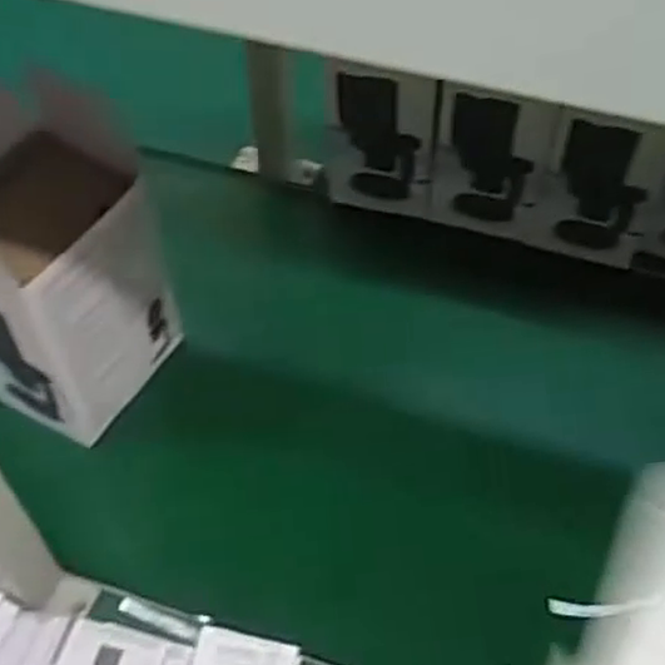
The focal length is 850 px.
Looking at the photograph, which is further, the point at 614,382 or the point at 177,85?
the point at 614,382

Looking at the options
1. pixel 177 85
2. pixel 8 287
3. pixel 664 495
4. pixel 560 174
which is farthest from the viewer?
pixel 177 85

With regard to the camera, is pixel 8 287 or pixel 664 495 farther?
pixel 8 287

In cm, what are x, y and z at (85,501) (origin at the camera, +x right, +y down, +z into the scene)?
(-27.5, 18.8, 96.7)

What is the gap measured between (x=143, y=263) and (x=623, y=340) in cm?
67.2

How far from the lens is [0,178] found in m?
0.703

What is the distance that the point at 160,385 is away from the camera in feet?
3.354

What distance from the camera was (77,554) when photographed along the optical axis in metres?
0.967

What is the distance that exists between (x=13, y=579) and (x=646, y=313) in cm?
82.0

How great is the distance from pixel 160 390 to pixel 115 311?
0.960 feet

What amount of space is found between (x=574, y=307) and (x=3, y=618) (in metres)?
0.790

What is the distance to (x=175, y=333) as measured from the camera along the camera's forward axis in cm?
86.0

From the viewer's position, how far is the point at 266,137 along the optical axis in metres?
0.965

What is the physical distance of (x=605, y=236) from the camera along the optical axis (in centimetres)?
88.8

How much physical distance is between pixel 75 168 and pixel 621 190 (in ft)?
1.710

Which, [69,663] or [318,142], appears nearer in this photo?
[69,663]

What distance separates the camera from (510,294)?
1154 mm

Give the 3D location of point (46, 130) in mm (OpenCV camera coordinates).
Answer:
(-241, -171, 724)

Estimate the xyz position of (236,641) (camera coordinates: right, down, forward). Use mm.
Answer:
(-73, 235, 661)

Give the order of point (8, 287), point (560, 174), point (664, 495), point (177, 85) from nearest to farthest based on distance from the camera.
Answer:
point (664, 495)
point (8, 287)
point (560, 174)
point (177, 85)

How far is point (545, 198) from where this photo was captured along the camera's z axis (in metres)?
0.887

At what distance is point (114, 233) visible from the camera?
2.300 ft

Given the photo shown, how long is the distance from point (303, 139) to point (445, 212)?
190 mm
